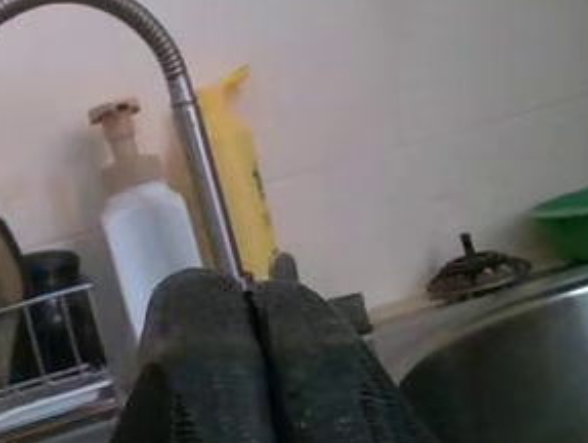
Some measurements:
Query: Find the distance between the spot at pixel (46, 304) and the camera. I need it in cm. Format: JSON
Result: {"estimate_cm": 48.3}
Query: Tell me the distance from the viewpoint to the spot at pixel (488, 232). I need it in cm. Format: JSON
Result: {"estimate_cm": 69.0}
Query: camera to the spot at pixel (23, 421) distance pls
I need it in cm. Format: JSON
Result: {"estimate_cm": 47.0}
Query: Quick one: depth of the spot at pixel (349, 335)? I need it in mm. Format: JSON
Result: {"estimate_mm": 80}
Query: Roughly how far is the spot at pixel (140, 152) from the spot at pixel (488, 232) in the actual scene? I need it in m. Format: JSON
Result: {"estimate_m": 0.298}
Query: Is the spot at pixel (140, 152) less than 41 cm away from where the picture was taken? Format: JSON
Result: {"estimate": false}
